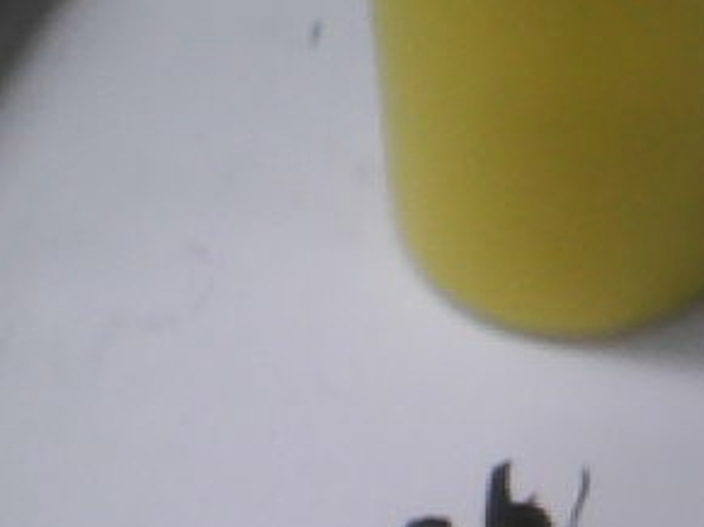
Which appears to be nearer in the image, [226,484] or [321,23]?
[226,484]

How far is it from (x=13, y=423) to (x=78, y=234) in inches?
1.50

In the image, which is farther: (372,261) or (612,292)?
(372,261)

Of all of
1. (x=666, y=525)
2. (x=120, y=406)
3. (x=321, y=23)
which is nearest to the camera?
(x=666, y=525)

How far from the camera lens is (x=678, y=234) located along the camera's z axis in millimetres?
176

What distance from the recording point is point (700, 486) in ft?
0.551

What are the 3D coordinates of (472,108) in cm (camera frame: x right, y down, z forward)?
(1.7, -2.2, 16.7)

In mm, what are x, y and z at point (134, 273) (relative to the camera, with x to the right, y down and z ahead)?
(-36, 2, 203)

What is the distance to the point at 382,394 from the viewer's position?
18.3 centimetres

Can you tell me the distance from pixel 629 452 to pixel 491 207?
41mm

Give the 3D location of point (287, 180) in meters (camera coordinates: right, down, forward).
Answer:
(-0.011, -0.015, 0.214)

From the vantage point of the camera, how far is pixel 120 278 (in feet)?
0.665

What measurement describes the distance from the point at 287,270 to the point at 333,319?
13 millimetres

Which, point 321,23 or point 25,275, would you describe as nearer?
point 25,275

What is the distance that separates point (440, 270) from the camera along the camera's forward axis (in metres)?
0.192

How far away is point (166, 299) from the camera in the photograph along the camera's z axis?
7.82 inches

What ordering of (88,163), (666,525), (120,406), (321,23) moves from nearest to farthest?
(666,525) < (120,406) < (88,163) < (321,23)

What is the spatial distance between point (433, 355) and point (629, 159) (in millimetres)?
45

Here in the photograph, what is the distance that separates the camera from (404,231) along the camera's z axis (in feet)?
0.656

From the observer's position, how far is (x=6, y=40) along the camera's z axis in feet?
0.807

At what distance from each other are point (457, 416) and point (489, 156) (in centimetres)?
4.0

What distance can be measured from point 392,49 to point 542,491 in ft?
0.222

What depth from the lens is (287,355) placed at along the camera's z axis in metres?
0.189
